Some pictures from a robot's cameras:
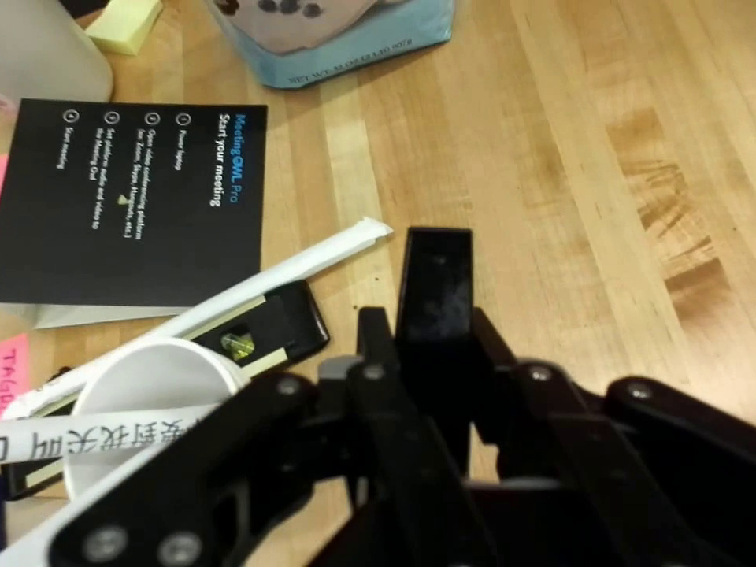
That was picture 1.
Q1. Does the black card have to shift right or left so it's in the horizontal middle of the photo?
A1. right

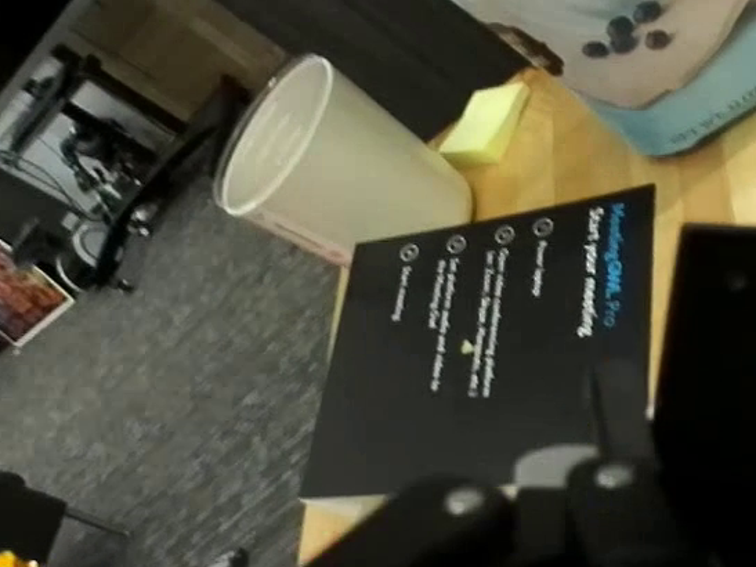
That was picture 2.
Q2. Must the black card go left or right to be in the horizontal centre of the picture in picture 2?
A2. left

